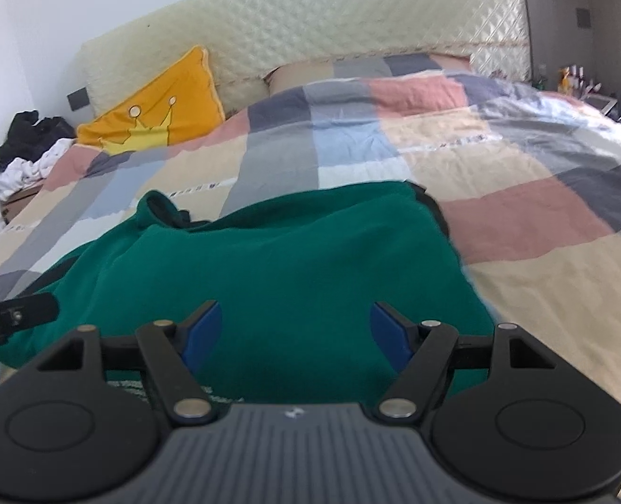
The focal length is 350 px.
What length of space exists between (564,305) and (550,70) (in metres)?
1.282

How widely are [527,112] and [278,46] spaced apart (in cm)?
81.6

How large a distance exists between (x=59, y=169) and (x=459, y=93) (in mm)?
1220

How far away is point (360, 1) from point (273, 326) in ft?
3.797

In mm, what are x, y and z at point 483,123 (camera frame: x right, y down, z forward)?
(402, -287, 696)

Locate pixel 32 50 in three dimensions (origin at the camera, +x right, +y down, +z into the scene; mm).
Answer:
(-1309, -920, 1041)

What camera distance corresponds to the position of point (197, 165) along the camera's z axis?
0.770 m

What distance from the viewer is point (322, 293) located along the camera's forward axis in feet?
0.793

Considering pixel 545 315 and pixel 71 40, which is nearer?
pixel 545 315

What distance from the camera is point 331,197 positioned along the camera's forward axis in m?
0.402

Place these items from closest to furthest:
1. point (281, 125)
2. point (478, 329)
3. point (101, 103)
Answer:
point (478, 329), point (281, 125), point (101, 103)

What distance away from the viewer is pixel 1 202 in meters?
1.041

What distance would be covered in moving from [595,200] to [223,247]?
0.511 metres

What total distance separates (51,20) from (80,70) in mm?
322

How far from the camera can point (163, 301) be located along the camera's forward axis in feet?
0.808

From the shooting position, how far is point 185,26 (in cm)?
100.0

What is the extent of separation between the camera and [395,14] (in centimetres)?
95.5

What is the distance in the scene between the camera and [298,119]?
835mm

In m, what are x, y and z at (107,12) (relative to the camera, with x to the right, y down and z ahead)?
(-0.823, -0.959, 0.994)

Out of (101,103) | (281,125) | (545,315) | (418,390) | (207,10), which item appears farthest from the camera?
(101,103)

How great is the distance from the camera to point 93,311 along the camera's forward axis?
9.90 inches

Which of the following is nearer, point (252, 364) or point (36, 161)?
point (252, 364)

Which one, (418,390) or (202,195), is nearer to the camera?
(418,390)
